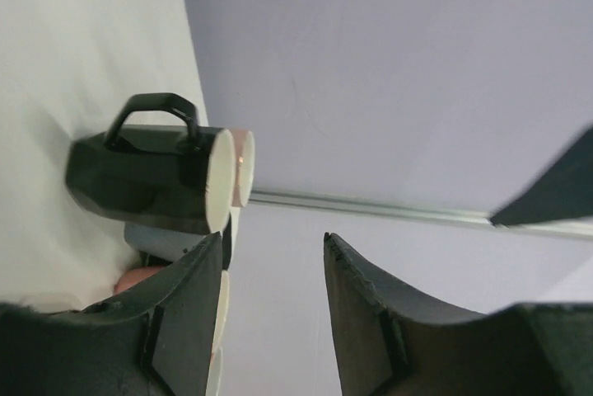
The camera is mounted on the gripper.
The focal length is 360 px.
**Question:** If this photo were rotated 90 degrees counterclockwise, would the mug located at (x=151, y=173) end up nearer the bottom or top?
**Answer:** Bottom.

**Question:** Which of the handle or the mug would a wiper moving upward from the image's bottom border reach sooner?
**Answer:** The mug.

**Question:** If arms enter from the left and right edges of the photo and the nearer arm always does the grasp, should the right arm take the handle?
**Answer:** No.

